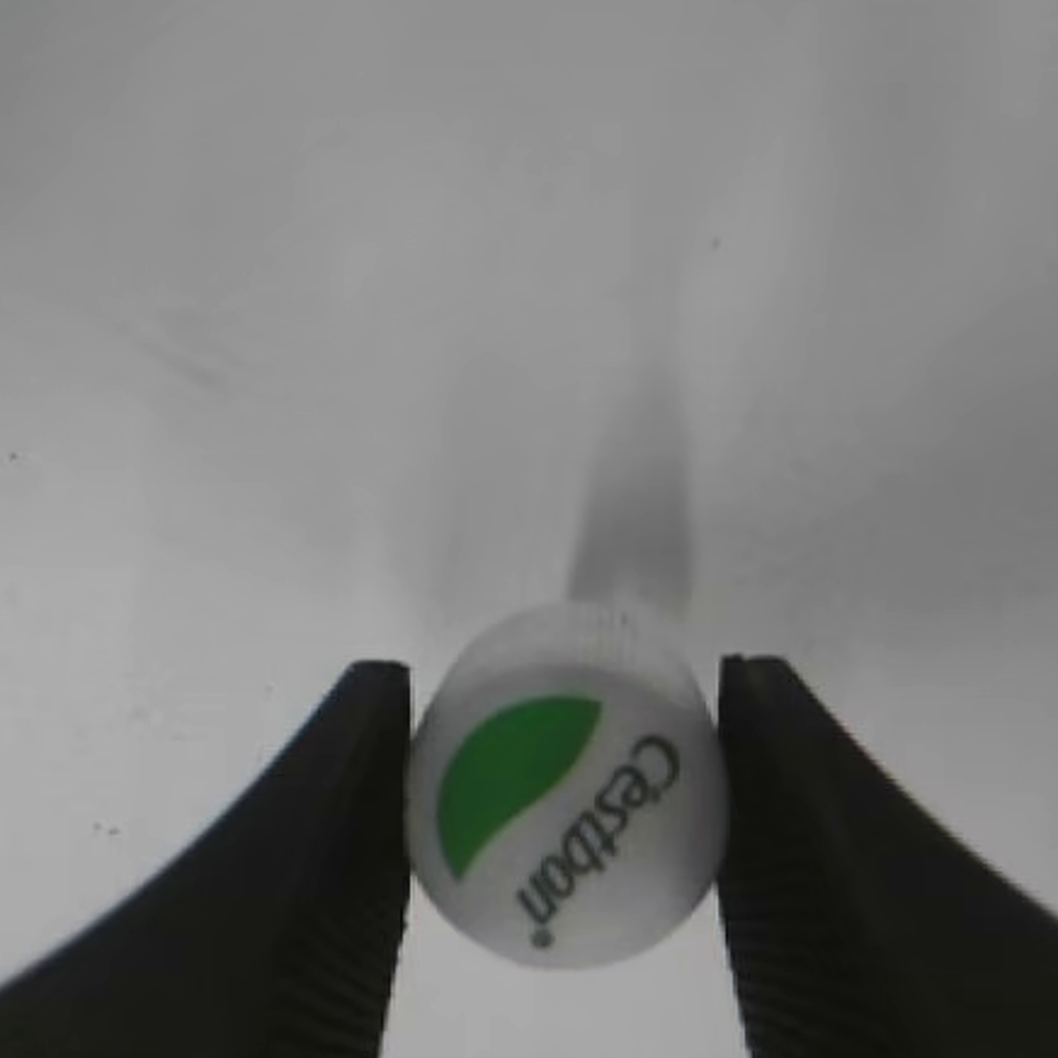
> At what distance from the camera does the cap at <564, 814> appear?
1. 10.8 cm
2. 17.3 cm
1
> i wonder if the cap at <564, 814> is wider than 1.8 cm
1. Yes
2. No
1
